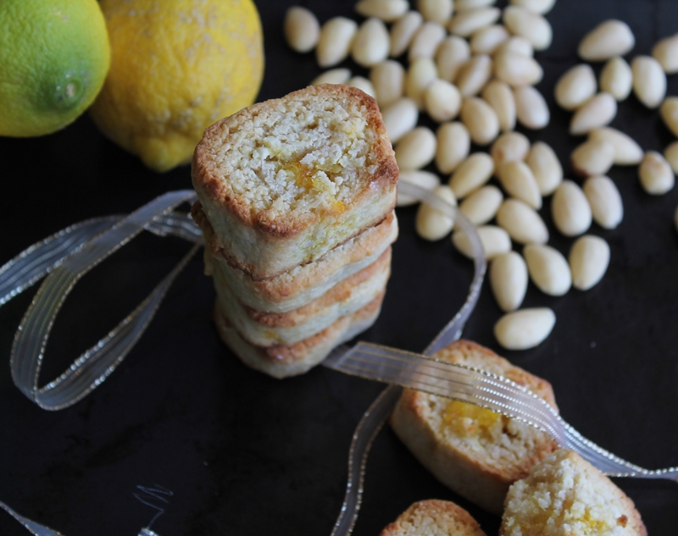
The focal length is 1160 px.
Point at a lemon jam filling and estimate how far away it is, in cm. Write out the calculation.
Location: (470, 419)
Edges: (442, 414), (500, 425)
Span in pixels = √((500 - 442)² + (425 - 414)²) = 59 px
Real span ≈ 1.7 cm
Distance = focal length · real span / span in pixels = 1160 · 1.7 / 59 = 33.4 cm
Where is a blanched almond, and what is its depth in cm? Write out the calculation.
Location: (525, 328)
Edges: (495, 336), (555, 317)
Span in pixels = √((555 - 495)² + (336 - 317)²) = 63 px
Real span ≈ 2.0 cm
Distance = focal length · real span / span in pixels = 1160 · 2.0 / 63 = 36.8 cm
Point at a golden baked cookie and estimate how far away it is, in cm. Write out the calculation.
Location: (294, 178)
Edges: (211, 223), (384, 127)
Span in pixels = √((384 - 211)² + (223 - 127)²) = 198 px
Real span ≈ 5.1 cm
Distance = focal length · real span / span in pixels = 1160 · 5.1 / 198 = 29.9 cm
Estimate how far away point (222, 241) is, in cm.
30.6
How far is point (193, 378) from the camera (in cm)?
35.7
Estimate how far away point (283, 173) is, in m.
0.30
